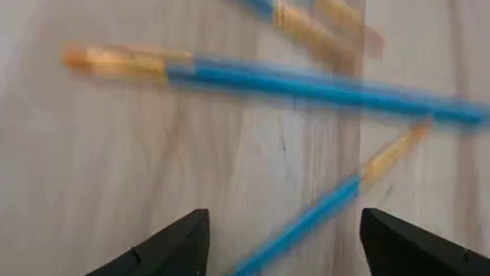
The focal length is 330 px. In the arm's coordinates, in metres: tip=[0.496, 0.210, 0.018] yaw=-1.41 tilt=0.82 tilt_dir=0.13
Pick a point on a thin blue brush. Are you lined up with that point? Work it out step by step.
Thin blue brush: at (282, 244)
Going straight down, the gripper lands at: (281, 227)
Gap right in the image ≈ 0.000 m
Gap up in the image ≈ -0.006 m
Image right, in the arm's axes = (cos(yaw), sin(yaw)) = (cos(-1.41), sin(-1.41)) = (0.160, -0.987)
Image up, in the arm's axes = (-sin(yaw), cos(yaw)) = (0.987, 0.160)
Move = gap right × image right + gap up × image up = 0.000 × (0.160, -0.987) + (-0.006) × (0.987, 0.160) = (-0.006, -0.001) m
Goal = tip + move = (0.496, 0.210) + (-0.006, -0.001) = (0.490, 0.209) m
Distance to move = √((-0.006)² + (-0.001)²) = 0.006 m
Lined up (within 0.02 m)? 0.006 < 0.02, so yes
